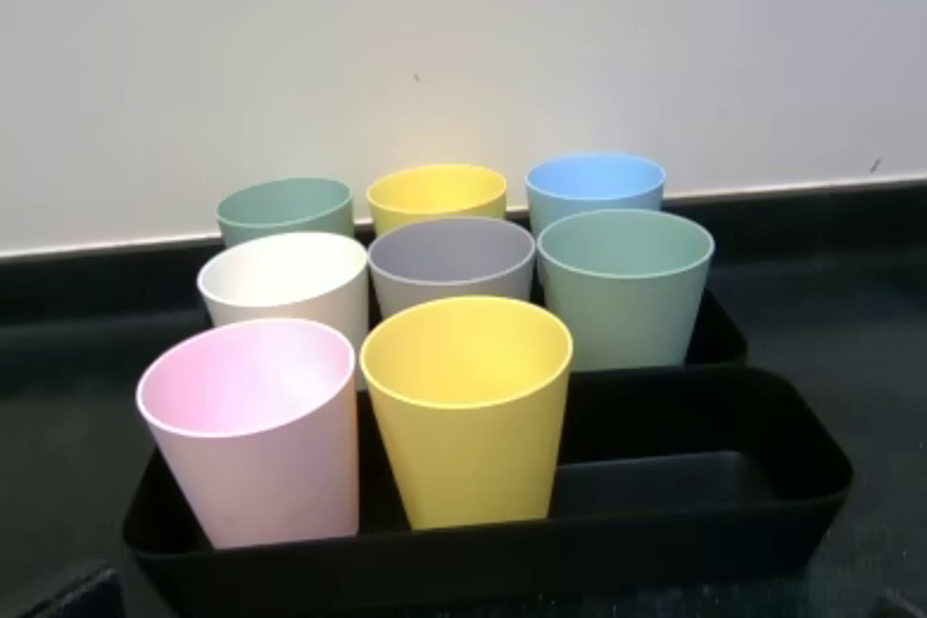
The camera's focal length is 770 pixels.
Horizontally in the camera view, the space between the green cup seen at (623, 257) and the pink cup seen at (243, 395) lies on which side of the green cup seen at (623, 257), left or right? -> left
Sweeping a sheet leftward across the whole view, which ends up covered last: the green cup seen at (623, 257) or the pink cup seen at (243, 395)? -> the pink cup
